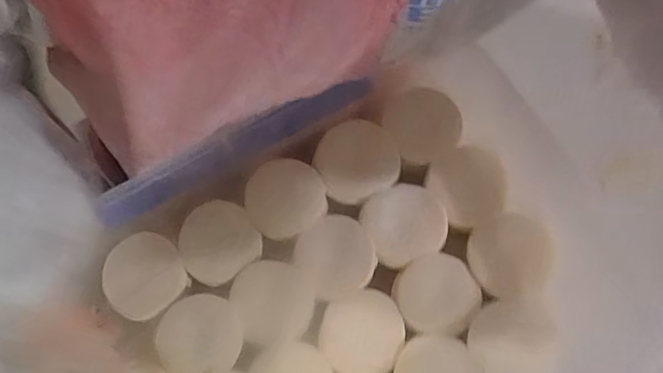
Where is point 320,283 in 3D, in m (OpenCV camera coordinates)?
(-0.009, 0.080, 0.434)

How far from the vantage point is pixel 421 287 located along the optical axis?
0.429 meters

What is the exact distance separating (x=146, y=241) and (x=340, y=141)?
183 mm

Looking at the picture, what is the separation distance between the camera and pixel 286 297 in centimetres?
43.1

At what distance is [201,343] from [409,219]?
0.647ft

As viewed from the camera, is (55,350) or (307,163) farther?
(307,163)

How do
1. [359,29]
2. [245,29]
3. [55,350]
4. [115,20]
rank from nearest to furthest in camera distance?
1. [115,20]
2. [245,29]
3. [359,29]
4. [55,350]

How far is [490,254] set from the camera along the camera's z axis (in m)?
0.425

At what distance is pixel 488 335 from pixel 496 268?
2.08 inches

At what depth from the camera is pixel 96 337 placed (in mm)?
353

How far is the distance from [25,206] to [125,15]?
146 millimetres

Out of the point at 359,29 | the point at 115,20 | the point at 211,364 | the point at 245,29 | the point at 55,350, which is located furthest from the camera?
the point at 211,364

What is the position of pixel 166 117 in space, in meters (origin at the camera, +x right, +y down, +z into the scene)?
(-0.093, -0.039, 0.297)

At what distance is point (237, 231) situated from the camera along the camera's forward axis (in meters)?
0.443

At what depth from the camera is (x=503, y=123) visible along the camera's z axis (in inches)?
17.31

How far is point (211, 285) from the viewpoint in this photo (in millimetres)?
431

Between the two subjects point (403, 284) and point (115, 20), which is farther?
point (403, 284)

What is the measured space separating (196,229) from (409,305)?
18.8cm

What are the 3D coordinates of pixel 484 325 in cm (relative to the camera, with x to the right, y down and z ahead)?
(12.1, 10.9, 41.2)

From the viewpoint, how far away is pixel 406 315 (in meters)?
0.424

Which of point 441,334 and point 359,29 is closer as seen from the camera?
point 359,29

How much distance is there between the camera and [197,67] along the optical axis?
0.869 feet

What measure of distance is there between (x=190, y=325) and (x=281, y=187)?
0.440ft
